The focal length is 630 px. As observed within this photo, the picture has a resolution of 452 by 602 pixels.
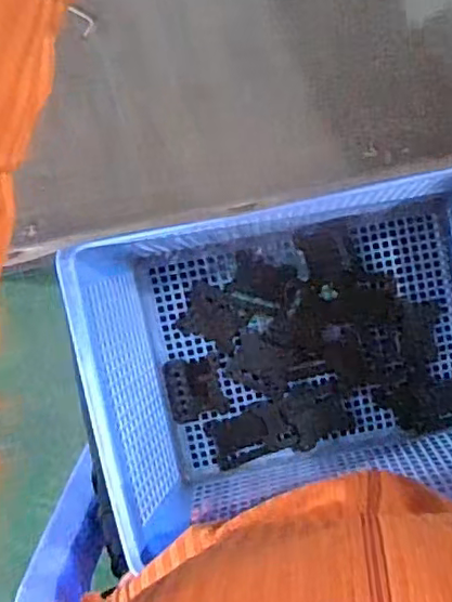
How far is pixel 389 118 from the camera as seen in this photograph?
1.162ft

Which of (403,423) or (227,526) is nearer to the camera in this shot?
(227,526)

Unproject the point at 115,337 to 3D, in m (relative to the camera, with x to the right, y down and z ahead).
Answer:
(-0.077, 0.025, 0.457)

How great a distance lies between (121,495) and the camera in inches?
16.62

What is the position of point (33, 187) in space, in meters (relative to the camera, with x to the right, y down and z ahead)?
(-0.106, -0.064, 0.365)

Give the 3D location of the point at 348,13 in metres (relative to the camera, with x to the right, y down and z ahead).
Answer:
(0.069, -0.161, 0.344)

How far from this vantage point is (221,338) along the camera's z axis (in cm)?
50.3

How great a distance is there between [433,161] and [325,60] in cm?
8.6

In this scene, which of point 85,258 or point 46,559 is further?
point 46,559

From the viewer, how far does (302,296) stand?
49.6 cm

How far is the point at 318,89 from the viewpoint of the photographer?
35.0cm

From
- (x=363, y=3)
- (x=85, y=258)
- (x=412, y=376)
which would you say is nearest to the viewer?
(x=363, y=3)

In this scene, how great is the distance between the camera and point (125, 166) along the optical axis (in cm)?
36.2

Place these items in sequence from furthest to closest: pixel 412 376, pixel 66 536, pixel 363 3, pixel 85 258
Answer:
pixel 66 536 > pixel 412 376 > pixel 85 258 > pixel 363 3

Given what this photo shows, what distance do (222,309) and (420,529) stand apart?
0.266m

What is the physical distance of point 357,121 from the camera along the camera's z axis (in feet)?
1.161

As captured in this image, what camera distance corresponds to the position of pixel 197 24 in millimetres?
350

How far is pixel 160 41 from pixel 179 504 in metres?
0.330

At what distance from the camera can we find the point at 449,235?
0.485m

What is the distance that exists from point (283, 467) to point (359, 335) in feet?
0.402

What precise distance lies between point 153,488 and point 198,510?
0.038 metres

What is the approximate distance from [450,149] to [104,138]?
199 millimetres

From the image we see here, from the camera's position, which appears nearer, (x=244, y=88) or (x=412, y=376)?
(x=244, y=88)
